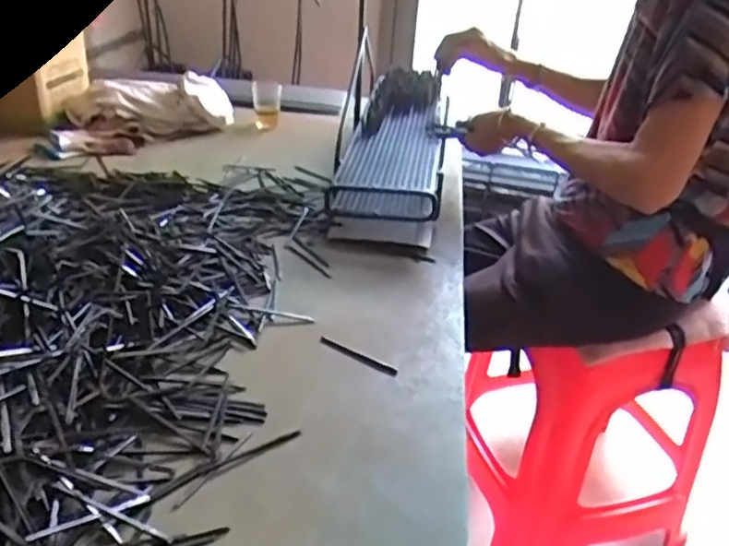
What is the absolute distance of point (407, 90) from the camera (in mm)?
1236

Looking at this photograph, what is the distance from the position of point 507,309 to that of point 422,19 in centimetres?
169.4

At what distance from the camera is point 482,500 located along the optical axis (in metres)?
1.213

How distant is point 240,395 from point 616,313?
58.0 centimetres

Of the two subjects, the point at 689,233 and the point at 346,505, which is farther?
the point at 689,233

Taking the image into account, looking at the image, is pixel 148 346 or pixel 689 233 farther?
pixel 689 233

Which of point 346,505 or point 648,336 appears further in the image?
point 648,336

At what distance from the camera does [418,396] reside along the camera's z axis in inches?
25.89

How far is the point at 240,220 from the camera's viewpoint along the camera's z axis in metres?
0.962

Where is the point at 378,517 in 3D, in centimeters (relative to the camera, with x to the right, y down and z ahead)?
(1.1, 19.3, 52.1)

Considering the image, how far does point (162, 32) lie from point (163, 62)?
0.291 feet

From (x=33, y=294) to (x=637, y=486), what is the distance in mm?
1275

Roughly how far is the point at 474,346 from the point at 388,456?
0.470 m

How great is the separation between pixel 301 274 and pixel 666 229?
0.496 m

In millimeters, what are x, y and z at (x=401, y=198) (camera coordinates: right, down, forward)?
(51, -101, 895)

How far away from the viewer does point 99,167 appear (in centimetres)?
109.9

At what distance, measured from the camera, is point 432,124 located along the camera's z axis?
1135 millimetres

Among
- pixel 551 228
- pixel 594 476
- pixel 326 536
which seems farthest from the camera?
pixel 594 476

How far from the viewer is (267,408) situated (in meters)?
0.617

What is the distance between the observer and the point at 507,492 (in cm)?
118.6

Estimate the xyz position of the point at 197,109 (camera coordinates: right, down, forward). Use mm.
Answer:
(-328, -321, 1291)

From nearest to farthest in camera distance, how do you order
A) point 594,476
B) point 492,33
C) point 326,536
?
point 326,536 < point 594,476 < point 492,33

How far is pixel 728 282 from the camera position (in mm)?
1054
